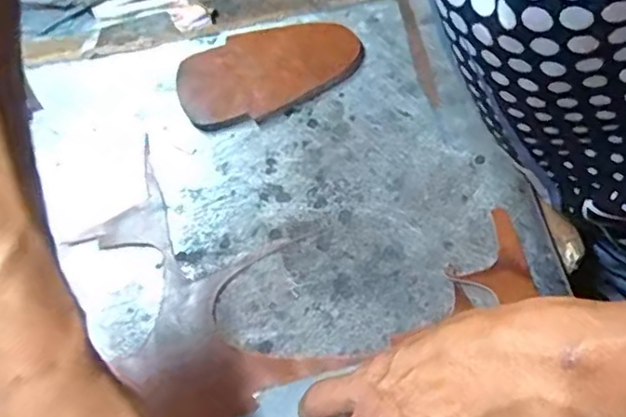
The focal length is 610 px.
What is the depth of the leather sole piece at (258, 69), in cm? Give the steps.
Endpoints: (182, 108), (352, 32)
Actual size ≈ 16.0 cm
Size in pixels = √((352 - 182)² + (108 - 32)²) = 186 px
Distance = focal length × actual size / size in pixels = 610 × 16.0 / 186 = 52.5 cm
